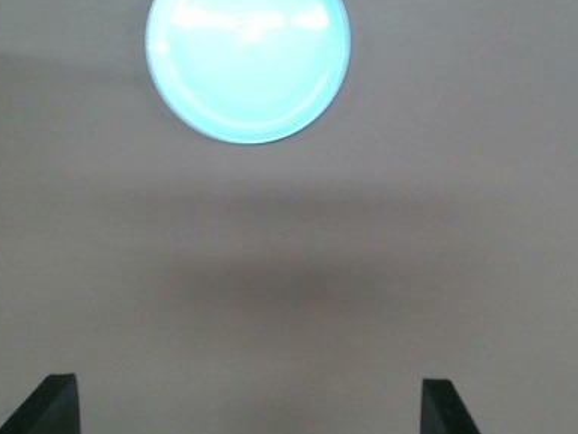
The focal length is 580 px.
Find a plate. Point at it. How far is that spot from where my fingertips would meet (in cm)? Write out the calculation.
Where the fingertips would meet: at (255, 394), depth ≈ 16.4 cm
Plate: at (249, 29), depth ≈ 55.5 cm
Forward = object depth - fingertip depth = 55.5 - 16.4 = 39.1 cm
Right of the fingertips ≈ -3.2 cm
Down from the fingertips ≈ -20.5 cm
Total distance = sqrt(forward^2 + right^2 + down^2) = sqrt(39.1^2 + (-3.2)^2 + (-20.5)^2) = 44.3 cm
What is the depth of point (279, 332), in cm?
61.3
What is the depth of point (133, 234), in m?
0.589
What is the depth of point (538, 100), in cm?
58.0
